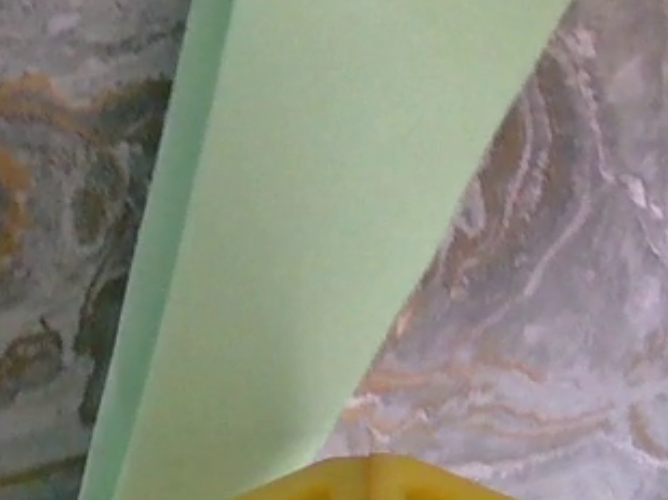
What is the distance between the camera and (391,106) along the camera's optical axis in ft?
0.349

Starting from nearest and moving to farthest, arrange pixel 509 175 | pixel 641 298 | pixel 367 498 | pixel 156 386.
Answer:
pixel 367 498 < pixel 156 386 < pixel 509 175 < pixel 641 298

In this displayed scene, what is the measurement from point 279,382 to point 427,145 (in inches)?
1.45

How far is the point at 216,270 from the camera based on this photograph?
0.099m

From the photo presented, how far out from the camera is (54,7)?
0.080 metres

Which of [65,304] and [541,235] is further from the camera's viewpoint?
[541,235]

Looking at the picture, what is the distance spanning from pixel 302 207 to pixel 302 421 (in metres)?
0.031

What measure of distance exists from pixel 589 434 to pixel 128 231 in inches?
4.24

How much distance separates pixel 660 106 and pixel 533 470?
0.227 feet

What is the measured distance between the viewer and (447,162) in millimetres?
116

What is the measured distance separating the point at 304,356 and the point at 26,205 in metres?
0.043

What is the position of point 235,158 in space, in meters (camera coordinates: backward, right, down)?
(-0.096, -0.011, -0.010)

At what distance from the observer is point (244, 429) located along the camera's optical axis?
11.1cm

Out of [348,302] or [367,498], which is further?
[348,302]

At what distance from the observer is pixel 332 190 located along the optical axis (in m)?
0.106

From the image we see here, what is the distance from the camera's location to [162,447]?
104 mm

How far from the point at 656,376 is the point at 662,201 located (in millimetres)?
40

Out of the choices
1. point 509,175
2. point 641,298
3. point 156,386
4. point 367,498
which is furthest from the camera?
point 641,298

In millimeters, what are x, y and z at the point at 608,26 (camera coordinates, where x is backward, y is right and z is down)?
(-128, 43, -35)

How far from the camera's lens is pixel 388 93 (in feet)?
0.346

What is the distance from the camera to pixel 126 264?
0.309 feet

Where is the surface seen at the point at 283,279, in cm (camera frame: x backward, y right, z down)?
(-10.6, -0.6, 0.3)

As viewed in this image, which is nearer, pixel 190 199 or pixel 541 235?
pixel 190 199
